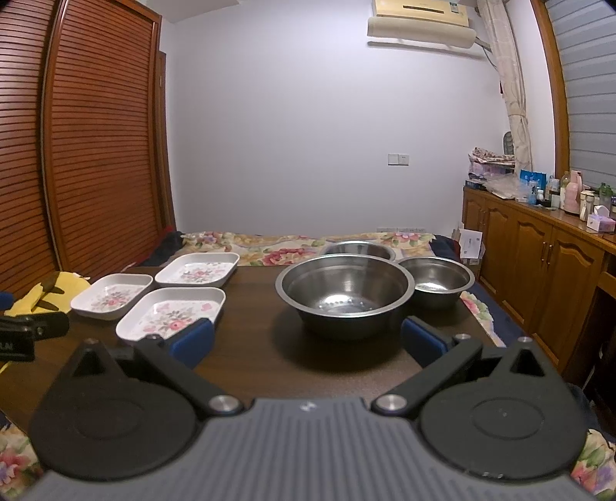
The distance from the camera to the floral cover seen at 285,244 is 1542 millimetres.
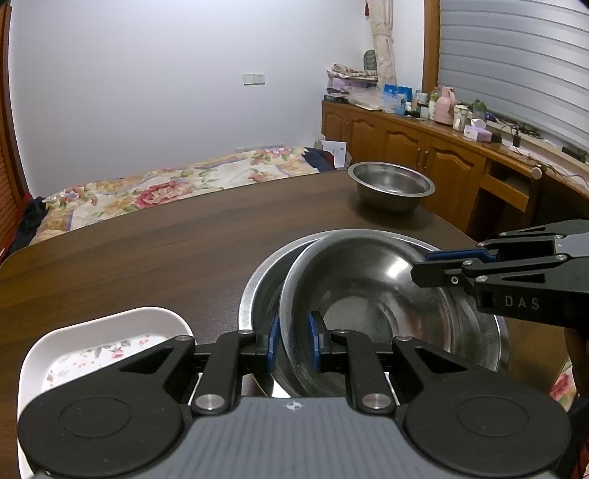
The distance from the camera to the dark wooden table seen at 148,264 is 282 millimetres.
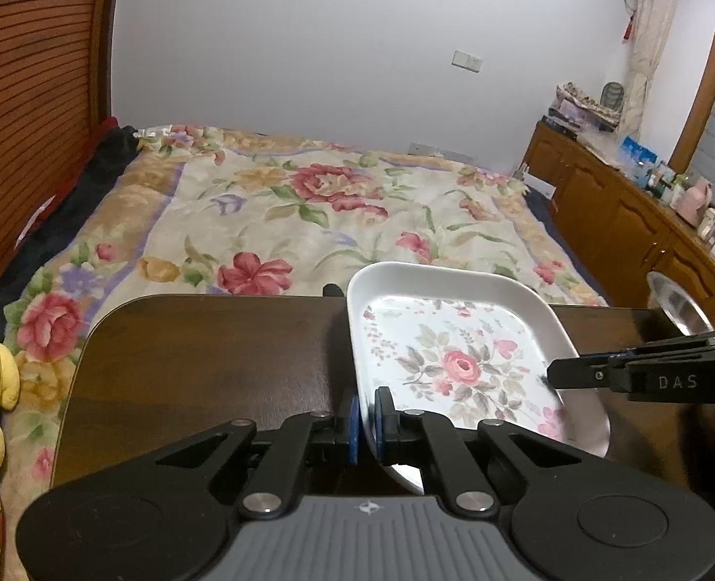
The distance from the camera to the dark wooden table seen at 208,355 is 181 millimetres.
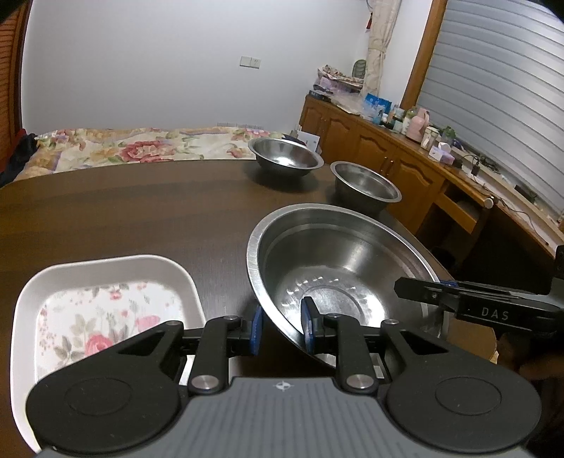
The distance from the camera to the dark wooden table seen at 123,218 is 265 millimetres.
